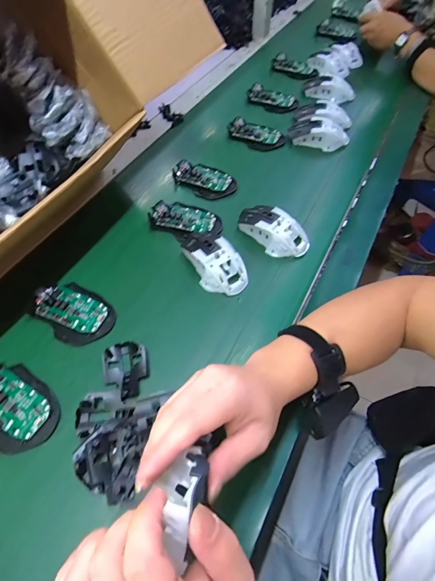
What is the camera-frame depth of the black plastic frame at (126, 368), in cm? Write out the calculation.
Opposite edges: (124, 341), (124, 401)
True size across the view ≈ 7.1 cm
Apparent size = 401 - 341 = 60 px
Focal length ≈ 330 px
Depth = focal length · true size / apparent size = 330 · 7.1 / 60 = 39.0 cm
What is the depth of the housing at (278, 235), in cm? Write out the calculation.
Opposite edges: (246, 208), (300, 257)
True size across the view ≈ 11.1 cm
Apparent size = √((300 - 246)² + (257 - 208)²) = 73 px
Depth = focal length · true size / apparent size = 330 · 11.1 / 73 = 50.2 cm
